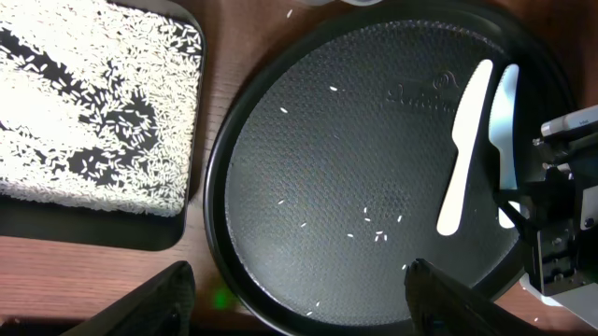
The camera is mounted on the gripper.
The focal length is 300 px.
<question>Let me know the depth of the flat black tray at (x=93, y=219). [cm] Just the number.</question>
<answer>25.8</answer>
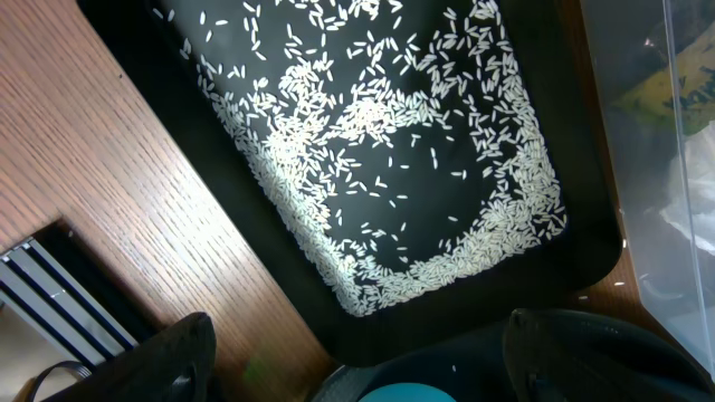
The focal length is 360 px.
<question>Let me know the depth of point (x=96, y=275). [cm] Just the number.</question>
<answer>25.8</answer>
